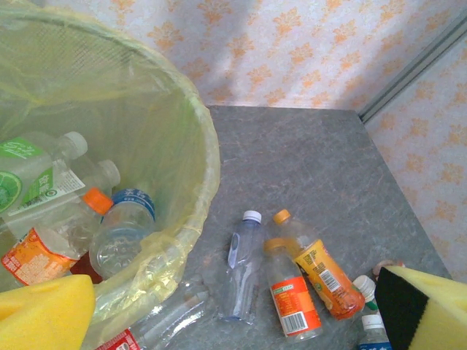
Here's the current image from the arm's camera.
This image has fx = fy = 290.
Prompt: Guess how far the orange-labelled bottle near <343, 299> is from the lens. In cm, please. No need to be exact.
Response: I'd estimate 46 cm.

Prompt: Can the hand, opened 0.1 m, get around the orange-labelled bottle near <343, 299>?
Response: yep

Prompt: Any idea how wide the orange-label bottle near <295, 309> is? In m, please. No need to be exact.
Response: 0.05 m wide.

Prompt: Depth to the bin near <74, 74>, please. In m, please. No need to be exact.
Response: About 0.29 m.

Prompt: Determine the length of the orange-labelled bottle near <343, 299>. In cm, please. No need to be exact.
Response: I make the orange-labelled bottle near <343, 299> about 20 cm.

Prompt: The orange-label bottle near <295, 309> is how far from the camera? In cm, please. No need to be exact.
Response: Around 43 cm.

